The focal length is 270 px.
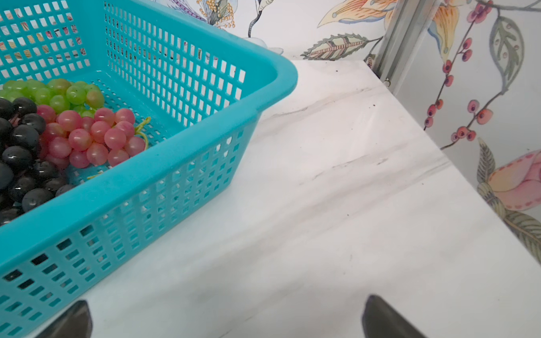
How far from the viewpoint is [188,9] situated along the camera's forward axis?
0.38 meters

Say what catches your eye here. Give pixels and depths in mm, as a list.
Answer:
- teal basket (279, 75): 182 mm

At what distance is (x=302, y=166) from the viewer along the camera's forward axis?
27.5cm

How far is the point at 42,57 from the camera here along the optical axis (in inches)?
11.18

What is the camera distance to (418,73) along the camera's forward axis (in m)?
0.47

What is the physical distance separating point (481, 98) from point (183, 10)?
404 millimetres

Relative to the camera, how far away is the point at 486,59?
0.37 meters

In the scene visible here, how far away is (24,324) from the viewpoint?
12.9 centimetres

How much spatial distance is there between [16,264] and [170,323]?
3.99 inches

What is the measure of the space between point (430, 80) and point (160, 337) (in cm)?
47.2

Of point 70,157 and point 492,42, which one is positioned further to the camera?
point 492,42

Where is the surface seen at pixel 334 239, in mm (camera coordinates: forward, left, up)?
(223, -47, -52)

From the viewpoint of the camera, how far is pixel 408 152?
1.051 ft

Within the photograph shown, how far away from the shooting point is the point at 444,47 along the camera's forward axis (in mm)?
424

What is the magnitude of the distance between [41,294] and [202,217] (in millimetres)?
116

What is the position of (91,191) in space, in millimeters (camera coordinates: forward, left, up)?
(102, 76, -9)

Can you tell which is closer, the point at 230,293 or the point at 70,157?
the point at 230,293

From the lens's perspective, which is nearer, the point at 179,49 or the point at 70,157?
the point at 70,157
